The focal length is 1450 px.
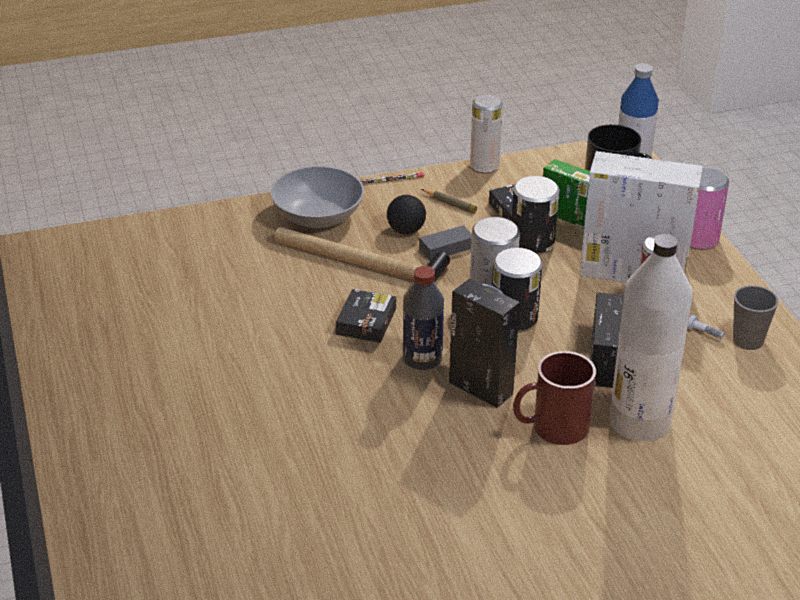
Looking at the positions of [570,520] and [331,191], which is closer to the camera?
[570,520]

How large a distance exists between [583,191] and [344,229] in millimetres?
403

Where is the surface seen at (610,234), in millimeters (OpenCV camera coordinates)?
(330, -103, 2274)

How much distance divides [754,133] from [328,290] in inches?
97.56

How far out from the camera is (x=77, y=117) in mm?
4468

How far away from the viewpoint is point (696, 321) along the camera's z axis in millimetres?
2215

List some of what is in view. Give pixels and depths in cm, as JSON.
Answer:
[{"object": "block", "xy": [446, 242], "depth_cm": 236.7}, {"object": "can", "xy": [486, 133], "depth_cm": 252.5}]

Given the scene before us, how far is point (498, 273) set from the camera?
85.30 inches

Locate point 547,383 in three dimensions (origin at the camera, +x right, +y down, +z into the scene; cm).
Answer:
(20.0, 11.3, 196.7)

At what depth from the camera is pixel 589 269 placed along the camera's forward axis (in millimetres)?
2323

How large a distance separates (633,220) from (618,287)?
0.400ft

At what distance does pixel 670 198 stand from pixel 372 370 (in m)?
0.525

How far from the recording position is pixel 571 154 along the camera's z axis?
263.2 centimetres

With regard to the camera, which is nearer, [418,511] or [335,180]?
[418,511]

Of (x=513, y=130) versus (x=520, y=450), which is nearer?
(x=520, y=450)

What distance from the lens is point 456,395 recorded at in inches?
82.70

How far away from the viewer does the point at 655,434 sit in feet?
6.629

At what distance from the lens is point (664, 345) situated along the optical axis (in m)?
1.922
